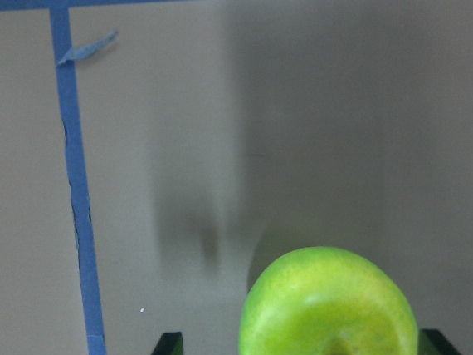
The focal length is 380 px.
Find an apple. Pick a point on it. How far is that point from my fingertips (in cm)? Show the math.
Where the fingertips would meet: at (297, 339), depth ≈ 16.0 cm
Apple: at (329, 332), depth ≈ 15.7 cm
Ahead = object depth − fingertip depth = 15.7 − 16.0 = -0.3 cm
Right of the fingertips ≈ 1.3 cm
Down from the fingertips ≈ -0.4 cm
Distance = √(ahead² + right² + down²) = √((-0.3)² + 1.3² + (-0.4)²) = 1.4 cm
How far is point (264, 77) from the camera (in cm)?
20.0
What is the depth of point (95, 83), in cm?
19.9
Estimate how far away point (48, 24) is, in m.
0.195
